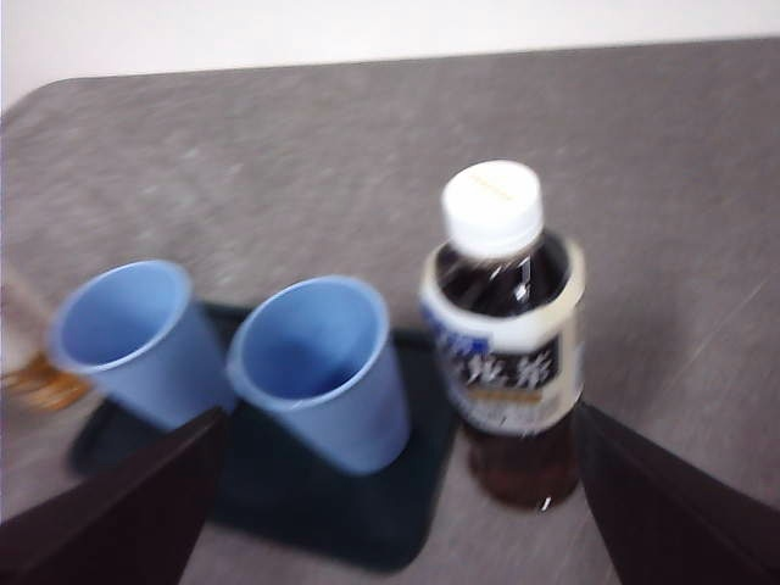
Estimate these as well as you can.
If the cups tows the dark bottle @ 505,343 behind it, which way is the pair heading in the image, right or left?
(A) right (B) left
(B) left
Camera's view: is leftward or rightward the way to push the cups so it ends up touching the dark bottle @ 505,343?
(A) leftward (B) rightward
(B) rightward
